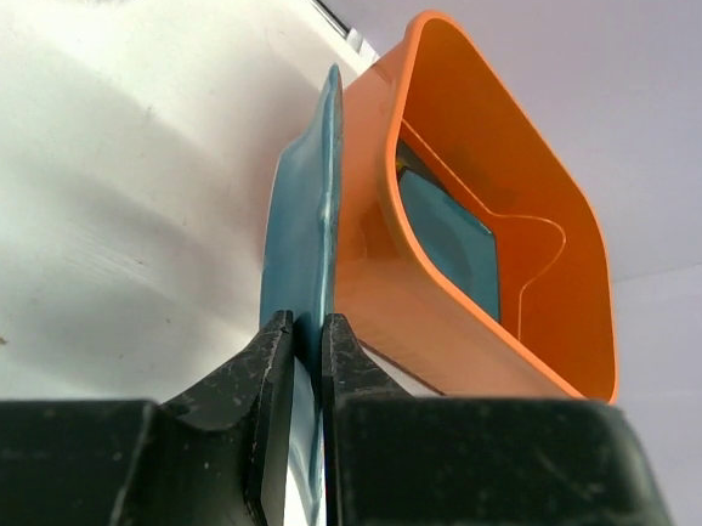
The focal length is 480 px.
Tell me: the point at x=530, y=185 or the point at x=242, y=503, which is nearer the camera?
The point at x=242, y=503

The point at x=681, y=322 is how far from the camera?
875 mm

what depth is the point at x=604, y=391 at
494 mm

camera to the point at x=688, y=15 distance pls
554 mm

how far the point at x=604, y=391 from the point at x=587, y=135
394 mm

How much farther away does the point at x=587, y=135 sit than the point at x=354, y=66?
103 mm

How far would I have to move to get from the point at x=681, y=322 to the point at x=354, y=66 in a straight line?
740 mm

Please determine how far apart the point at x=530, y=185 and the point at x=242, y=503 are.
588 mm

